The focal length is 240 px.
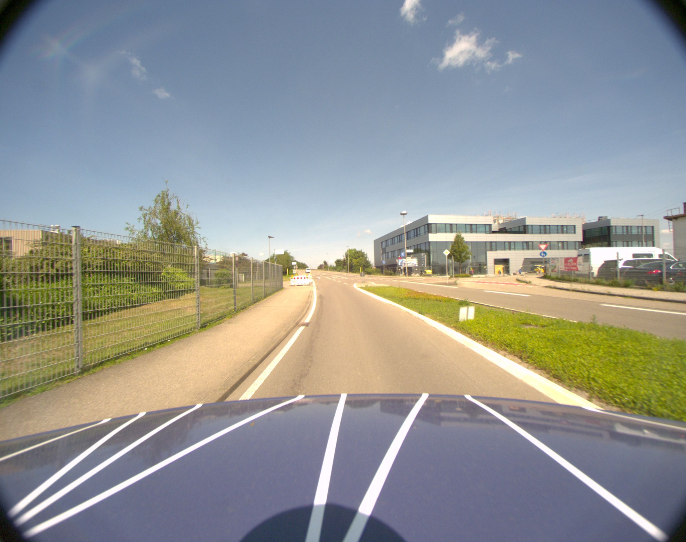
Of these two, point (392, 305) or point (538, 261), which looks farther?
point (538, 261)

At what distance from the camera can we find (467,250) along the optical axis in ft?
119

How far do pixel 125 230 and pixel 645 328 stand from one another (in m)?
27.6

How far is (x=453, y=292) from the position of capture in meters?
16.0

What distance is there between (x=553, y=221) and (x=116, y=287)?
278 ft

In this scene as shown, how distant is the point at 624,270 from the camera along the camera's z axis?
13.1 meters

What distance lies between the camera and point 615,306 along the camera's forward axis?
9.20 meters

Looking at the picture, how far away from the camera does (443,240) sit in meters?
57.6

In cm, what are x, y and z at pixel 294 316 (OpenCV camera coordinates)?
(-178, 154, 863)

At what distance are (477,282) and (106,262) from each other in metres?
25.9

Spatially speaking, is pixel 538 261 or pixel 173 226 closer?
pixel 173 226

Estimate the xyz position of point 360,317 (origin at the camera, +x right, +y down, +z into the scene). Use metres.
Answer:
(0.60, 1.59, 8.76)

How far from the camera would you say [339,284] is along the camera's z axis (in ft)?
92.7

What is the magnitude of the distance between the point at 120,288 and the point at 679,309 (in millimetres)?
18946

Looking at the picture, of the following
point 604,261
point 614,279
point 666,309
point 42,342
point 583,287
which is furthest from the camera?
point 604,261

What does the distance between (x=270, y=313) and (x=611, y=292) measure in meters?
16.9

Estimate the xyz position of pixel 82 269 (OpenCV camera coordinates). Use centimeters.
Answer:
(-871, -13, 802)

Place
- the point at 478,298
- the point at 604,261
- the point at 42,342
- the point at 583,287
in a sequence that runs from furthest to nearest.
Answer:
the point at 604,261 → the point at 583,287 → the point at 478,298 → the point at 42,342

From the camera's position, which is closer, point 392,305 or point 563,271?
point 392,305

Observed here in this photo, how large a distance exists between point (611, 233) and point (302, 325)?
9762 centimetres

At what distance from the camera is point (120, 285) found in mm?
8194

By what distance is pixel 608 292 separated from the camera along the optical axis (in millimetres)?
12494

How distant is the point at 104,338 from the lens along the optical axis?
5.43m
